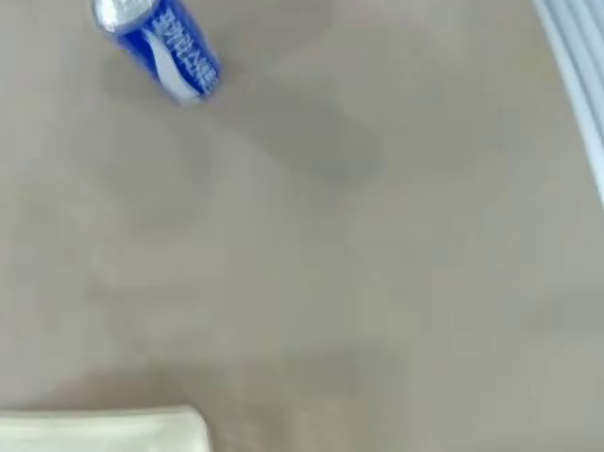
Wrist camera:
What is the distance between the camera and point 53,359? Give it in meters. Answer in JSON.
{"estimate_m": 0.408}
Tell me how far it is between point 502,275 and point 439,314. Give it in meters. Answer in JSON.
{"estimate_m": 0.057}
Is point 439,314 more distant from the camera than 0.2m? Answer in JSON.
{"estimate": true}
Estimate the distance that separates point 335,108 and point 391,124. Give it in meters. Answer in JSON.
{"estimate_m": 0.041}
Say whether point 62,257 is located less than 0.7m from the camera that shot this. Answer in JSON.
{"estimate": true}
